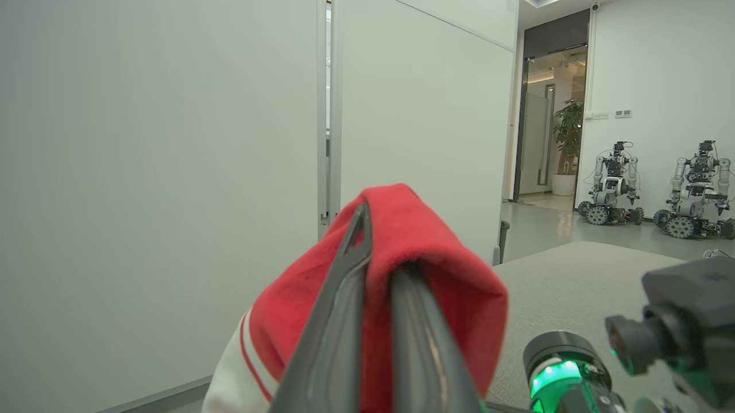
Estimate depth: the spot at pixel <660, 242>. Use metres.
roughly 2.600 m
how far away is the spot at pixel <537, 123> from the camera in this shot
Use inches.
roughly 180.9 in
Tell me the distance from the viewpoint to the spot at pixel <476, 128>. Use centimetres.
roughly 130.7 cm
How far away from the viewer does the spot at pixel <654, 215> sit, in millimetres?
roughly 3146 mm
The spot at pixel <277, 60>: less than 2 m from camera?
yes
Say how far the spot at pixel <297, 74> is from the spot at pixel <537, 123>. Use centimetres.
roughly 491.6 cm
